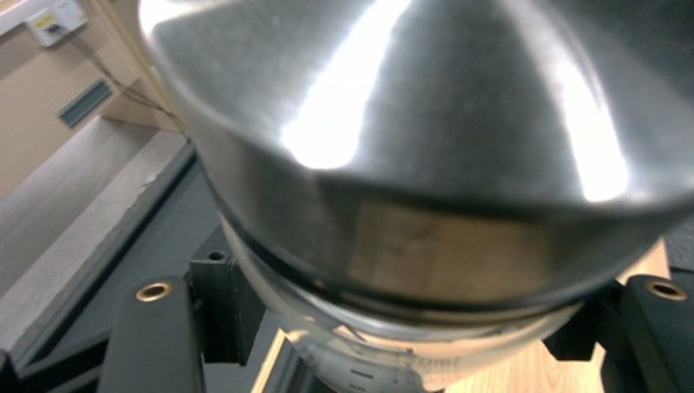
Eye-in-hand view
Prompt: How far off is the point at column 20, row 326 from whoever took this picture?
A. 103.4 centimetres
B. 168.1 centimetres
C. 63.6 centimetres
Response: B. 168.1 centimetres

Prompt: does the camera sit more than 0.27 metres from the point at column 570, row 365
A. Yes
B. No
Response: A. Yes

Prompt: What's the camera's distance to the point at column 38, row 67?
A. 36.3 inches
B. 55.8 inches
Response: B. 55.8 inches

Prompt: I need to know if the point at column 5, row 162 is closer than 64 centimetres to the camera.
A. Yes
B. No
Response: B. No

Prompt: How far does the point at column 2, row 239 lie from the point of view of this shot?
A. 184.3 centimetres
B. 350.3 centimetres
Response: A. 184.3 centimetres

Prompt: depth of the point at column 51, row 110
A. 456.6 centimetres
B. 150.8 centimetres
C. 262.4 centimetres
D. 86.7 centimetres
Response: B. 150.8 centimetres

